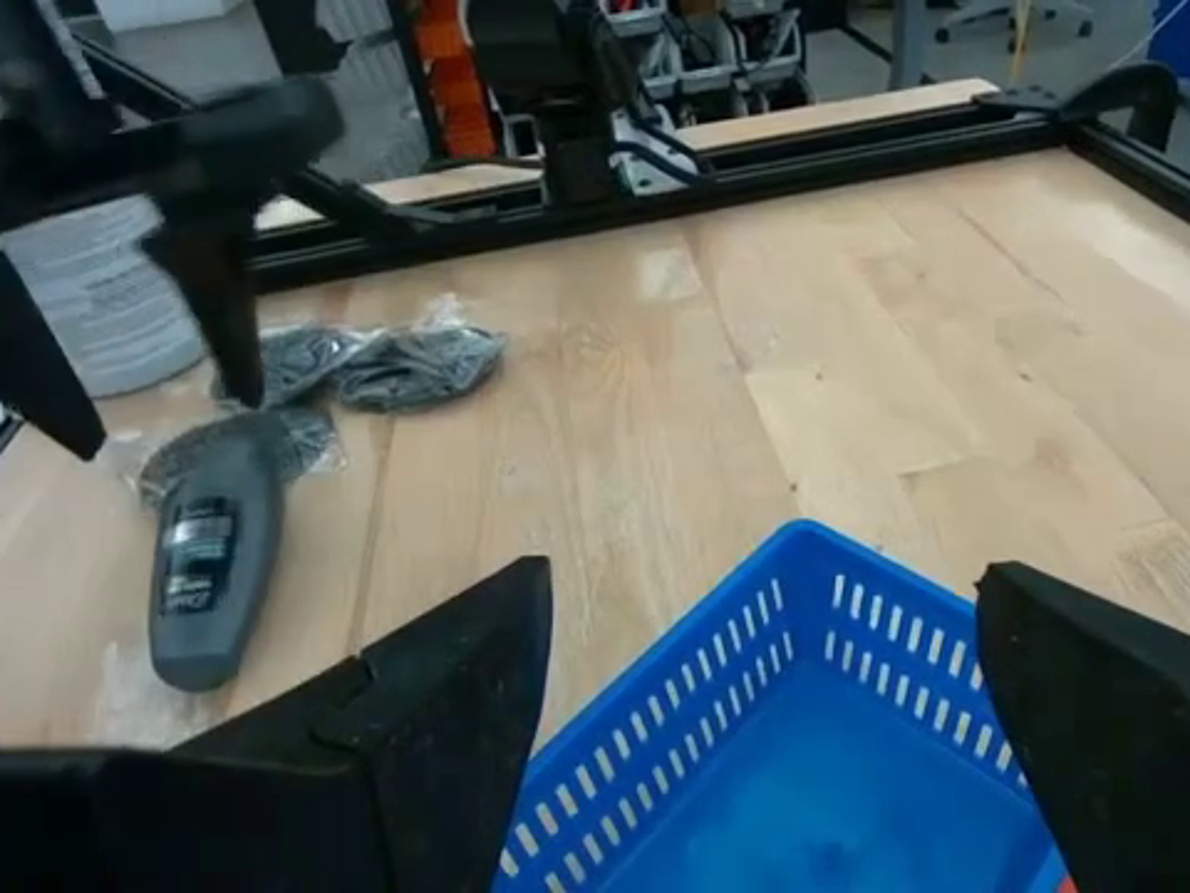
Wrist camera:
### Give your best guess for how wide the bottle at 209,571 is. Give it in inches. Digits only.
2

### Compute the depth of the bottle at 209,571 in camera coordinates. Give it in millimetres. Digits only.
321

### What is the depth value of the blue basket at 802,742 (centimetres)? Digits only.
26

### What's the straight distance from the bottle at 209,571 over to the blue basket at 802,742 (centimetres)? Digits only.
24

